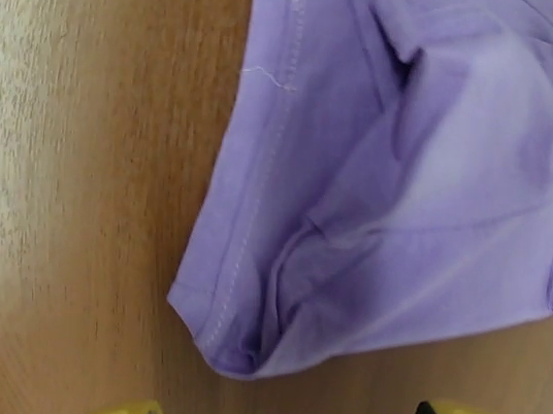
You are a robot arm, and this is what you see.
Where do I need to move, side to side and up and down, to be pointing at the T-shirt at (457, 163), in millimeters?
right: 67 mm, up: 13 mm
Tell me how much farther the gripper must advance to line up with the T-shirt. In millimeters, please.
111 mm
